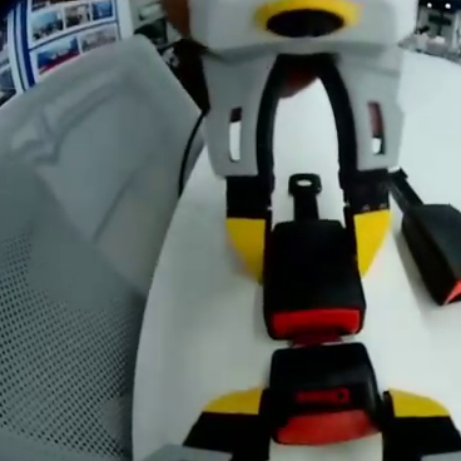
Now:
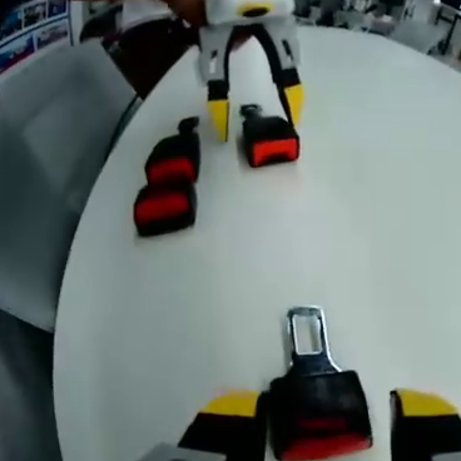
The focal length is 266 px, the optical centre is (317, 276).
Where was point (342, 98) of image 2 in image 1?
out of view
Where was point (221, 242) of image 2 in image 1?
hidden
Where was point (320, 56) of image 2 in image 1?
[419, 89]
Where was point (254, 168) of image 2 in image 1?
[437, 307]
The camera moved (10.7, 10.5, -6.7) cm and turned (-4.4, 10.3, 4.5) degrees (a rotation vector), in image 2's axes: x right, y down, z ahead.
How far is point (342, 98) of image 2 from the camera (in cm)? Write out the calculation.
In image 1: out of view, so can't triangulate
Depth ≈ 35.5 cm
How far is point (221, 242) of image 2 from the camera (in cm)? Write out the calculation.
In image 1: hidden, so can't triangulate
Depth ≈ 18.6 cm
